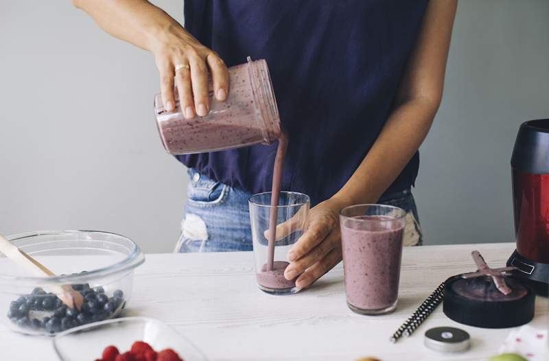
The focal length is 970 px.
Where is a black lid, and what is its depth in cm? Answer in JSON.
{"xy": [487, 303], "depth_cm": 114.1}
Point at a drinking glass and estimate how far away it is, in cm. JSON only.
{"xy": [371, 257], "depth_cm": 116.2}
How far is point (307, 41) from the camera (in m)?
1.469
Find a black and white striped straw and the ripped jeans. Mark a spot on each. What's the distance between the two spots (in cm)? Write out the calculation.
Black and white striped straw: pixel (419, 314), depth ≈ 116.9 cm
Ripped jeans: pixel (232, 216), depth ≈ 150.9 cm
Gap in the image plane ≈ 26.3 cm
Depth gap = 150.9 - 116.9 = 34.0 cm
Straight-line distance = sqrt(gap in the image plane^2 + depth gap^2) = sqrt(26.3^2 + 34.0^2) = 43.0 cm
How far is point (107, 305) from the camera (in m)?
1.160
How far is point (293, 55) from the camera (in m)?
1.476
